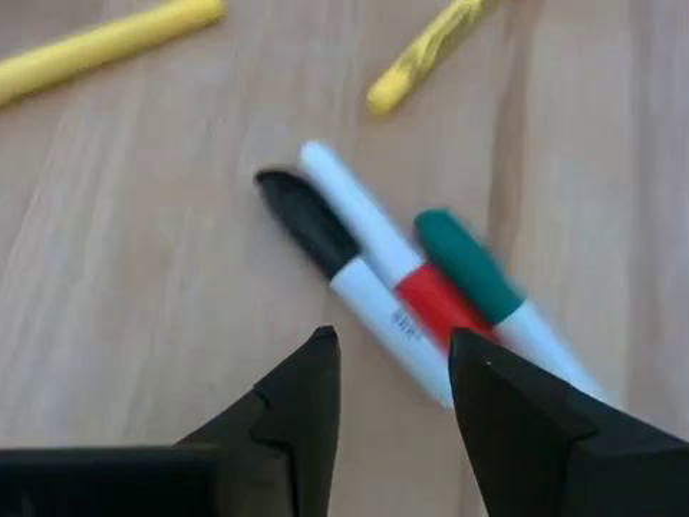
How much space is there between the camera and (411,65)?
0.152 metres

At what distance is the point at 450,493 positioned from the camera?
0.126m

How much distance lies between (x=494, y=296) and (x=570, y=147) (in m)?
0.064

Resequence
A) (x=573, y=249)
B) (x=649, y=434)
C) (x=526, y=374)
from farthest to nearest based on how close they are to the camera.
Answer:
1. (x=573, y=249)
2. (x=526, y=374)
3. (x=649, y=434)

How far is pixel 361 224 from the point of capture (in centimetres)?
13.7

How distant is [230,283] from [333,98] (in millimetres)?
70

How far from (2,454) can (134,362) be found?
3.91 inches

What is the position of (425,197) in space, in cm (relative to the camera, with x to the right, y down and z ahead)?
(2.6, -1.9, 14.8)

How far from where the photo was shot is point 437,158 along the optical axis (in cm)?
15.2

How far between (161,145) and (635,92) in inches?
6.45

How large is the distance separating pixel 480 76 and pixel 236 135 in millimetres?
86

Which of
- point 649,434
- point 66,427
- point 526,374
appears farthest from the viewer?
point 66,427

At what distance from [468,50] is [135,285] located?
0.444ft

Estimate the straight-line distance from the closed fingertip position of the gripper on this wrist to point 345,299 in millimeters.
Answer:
30

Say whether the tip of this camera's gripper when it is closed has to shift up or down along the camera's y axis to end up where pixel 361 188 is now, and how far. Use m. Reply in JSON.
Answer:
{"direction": "up", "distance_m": 0.041}

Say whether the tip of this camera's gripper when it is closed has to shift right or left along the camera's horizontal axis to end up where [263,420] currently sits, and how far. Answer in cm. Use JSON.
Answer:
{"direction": "left", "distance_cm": 2.2}

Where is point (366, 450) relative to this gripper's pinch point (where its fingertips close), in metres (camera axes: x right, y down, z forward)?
(-0.005, 0.033, 0.018)

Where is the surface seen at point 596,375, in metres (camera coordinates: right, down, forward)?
(0.075, 0.035, 0.137)

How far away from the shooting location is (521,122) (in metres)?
0.158

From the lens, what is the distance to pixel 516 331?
0.427ft

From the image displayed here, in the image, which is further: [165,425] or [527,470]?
[165,425]

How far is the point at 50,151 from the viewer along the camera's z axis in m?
0.144

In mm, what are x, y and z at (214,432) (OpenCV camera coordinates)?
(-17, 23, 62)

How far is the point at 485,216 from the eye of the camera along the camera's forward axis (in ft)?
0.485

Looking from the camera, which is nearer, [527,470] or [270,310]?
[527,470]

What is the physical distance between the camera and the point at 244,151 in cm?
14.8

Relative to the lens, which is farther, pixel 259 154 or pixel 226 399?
pixel 259 154
